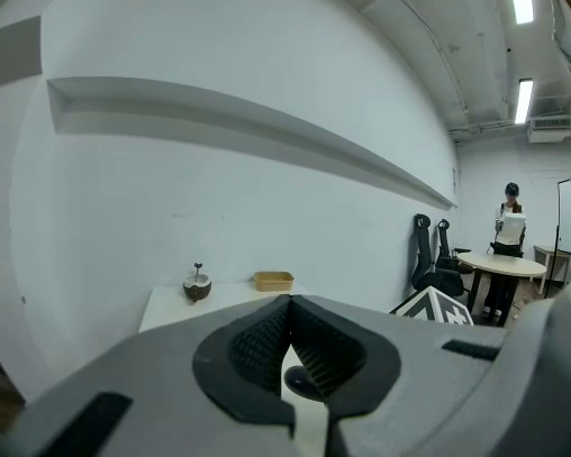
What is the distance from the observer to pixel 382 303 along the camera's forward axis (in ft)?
5.057

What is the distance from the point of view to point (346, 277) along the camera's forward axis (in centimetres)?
117.1

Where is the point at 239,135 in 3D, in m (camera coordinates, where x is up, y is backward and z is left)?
(0.429, -0.700, 0.214)

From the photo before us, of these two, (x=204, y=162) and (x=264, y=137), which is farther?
(x=264, y=137)

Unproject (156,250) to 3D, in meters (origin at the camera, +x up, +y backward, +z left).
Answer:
(-0.099, -0.590, 0.514)

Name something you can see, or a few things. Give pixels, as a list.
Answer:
- distant person [511,222]

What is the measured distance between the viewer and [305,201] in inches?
35.99

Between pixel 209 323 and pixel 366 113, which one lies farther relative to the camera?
pixel 366 113

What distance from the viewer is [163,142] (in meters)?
0.550

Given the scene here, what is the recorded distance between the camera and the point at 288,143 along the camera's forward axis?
2.717ft

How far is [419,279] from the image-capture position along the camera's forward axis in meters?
1.898

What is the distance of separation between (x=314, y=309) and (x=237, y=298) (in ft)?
2.049

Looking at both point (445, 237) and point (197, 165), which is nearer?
point (197, 165)

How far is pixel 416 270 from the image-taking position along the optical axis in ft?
6.179

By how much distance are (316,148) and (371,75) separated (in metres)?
0.912

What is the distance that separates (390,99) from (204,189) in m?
1.685

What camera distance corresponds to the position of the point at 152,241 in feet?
1.899

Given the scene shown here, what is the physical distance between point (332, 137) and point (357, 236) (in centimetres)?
72.0
